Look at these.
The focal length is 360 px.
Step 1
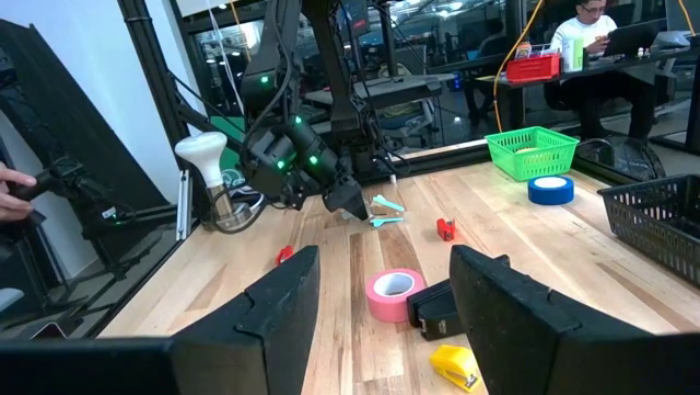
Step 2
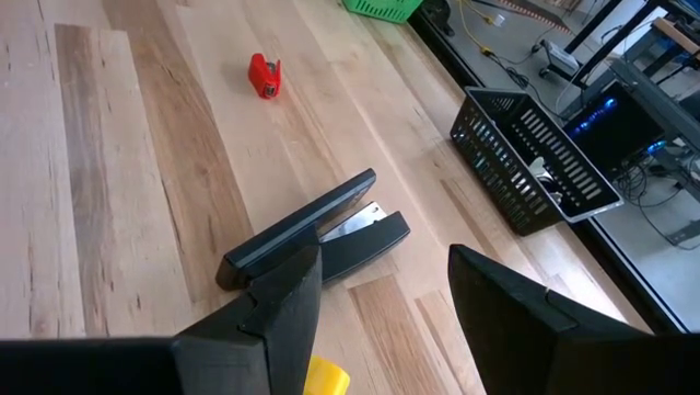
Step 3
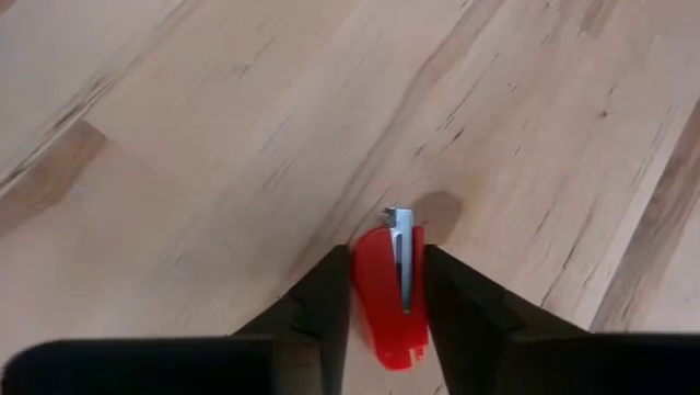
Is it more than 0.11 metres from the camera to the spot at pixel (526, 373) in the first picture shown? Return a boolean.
false
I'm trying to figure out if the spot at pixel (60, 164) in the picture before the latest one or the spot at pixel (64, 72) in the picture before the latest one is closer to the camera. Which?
the spot at pixel (60, 164) in the picture before the latest one
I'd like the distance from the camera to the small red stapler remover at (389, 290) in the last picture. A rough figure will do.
0.1 metres
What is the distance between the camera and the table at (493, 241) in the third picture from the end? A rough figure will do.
0.5 metres
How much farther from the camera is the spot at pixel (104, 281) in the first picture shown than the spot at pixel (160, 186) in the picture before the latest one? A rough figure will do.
2.2 metres
